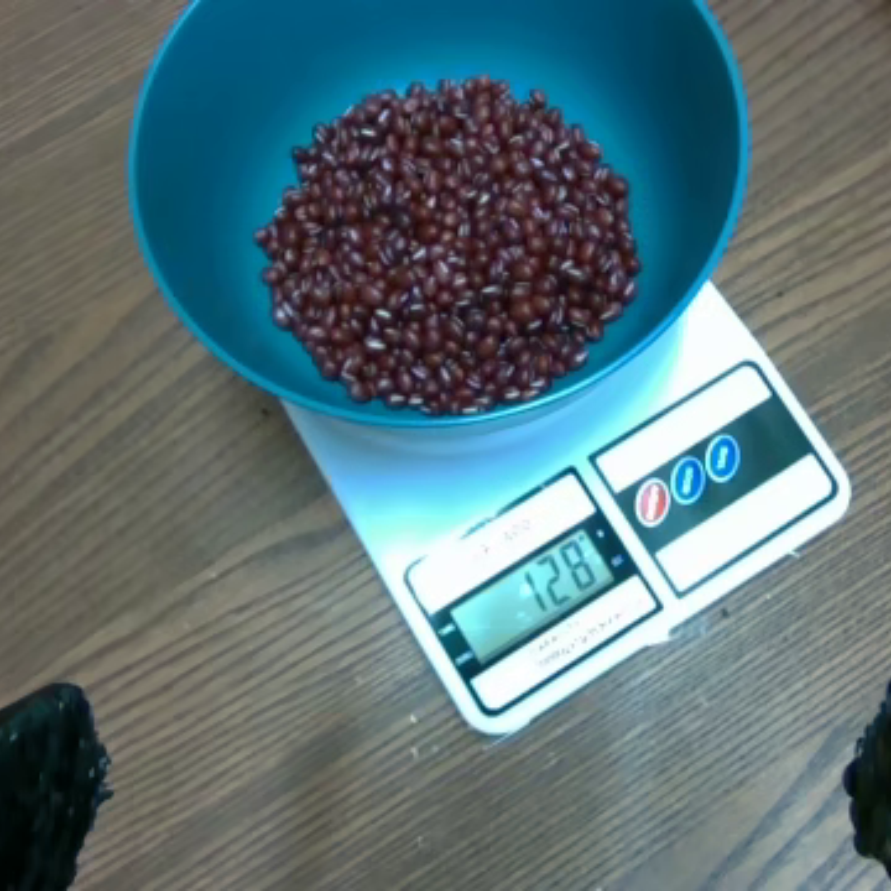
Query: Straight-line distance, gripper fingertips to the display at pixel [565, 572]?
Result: roughly 17.2 cm
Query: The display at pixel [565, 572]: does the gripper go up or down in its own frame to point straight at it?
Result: down
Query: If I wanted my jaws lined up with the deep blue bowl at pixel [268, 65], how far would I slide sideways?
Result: left by 7.2 cm
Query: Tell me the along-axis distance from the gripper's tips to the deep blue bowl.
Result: roughly 21.4 cm
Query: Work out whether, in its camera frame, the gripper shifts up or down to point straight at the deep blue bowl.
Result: up
